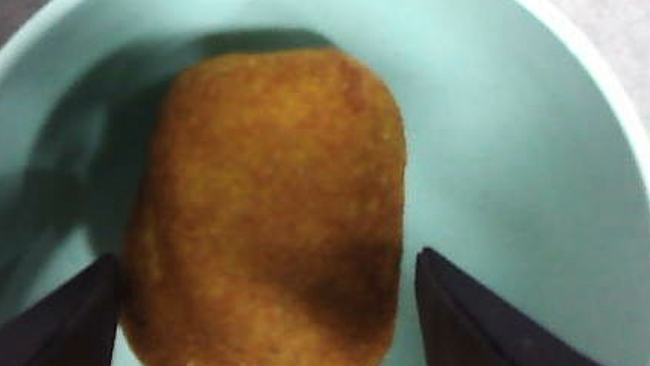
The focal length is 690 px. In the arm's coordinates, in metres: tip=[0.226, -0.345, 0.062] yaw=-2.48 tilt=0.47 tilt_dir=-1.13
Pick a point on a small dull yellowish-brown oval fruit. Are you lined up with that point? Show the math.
Small dull yellowish-brown oval fruit: pixel (268, 233)
Where the gripper would land: (276, 271)
Gap right in the picture ≈ -0.003 m
Gap up in the picture ≈ 0.007 m
Picture right, in the arm's axes = (cos(yaw), sin(yaw)) = (cos(-2.48), sin(-2.48)) = (-0.789, -0.614)
Picture up, in the arm's axes = (-sin(yaw), cos(yaw)) = (0.614, -0.789)
Move = gap right × picture right + gap up × picture up = -0.003 × (-0.789, -0.614) + 0.007 × (0.614, -0.789) = (0.007, -0.004) m
Target = tip + move = (0.226, -0.345) + (0.007, -0.004) = (0.233, -0.349) m
Length of the move = √(0.007² + (-0.004)²) = 0.008 m
Lined up (within 0.02 m)? 0.008 < 0.02, so yes
